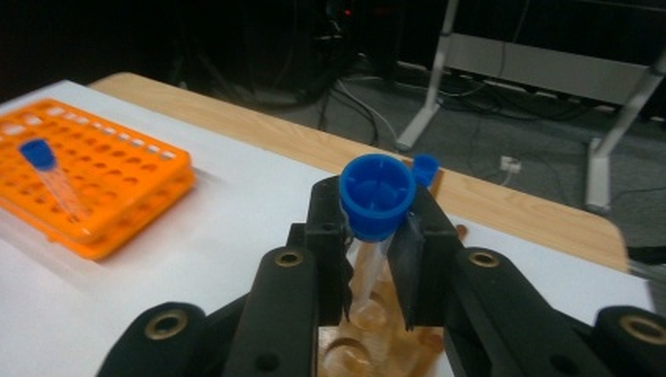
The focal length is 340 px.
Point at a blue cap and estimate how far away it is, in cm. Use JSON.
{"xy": [371, 172], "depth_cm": 8.6}
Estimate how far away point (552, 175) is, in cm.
139.0
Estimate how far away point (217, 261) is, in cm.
30.3
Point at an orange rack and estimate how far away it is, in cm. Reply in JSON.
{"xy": [128, 172], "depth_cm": 31.7}
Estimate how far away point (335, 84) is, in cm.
195.5
